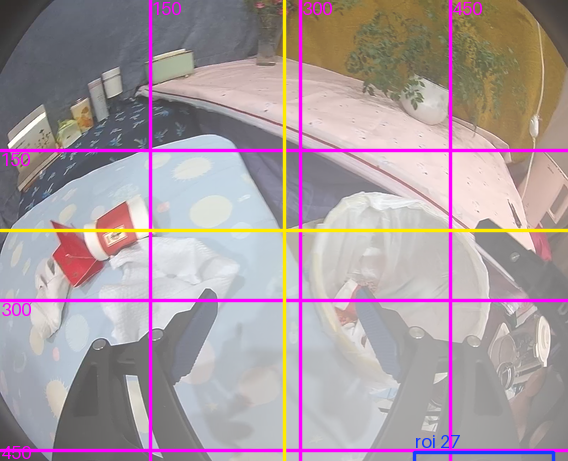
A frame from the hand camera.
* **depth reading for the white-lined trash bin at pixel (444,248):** 10.8 inches.
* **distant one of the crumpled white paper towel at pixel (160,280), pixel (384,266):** Pixel (384,266).
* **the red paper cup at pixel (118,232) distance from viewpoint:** 7.2 inches.
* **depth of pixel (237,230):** 9.6 inches.
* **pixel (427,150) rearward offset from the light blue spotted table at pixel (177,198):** 4.1 inches.
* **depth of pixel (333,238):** 10.9 inches.
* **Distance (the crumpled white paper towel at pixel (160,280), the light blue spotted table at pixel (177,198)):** 5.3 inches.
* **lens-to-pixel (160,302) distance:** 6.4 inches.
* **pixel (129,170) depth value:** 12.1 inches.
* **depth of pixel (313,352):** 6.6 inches.
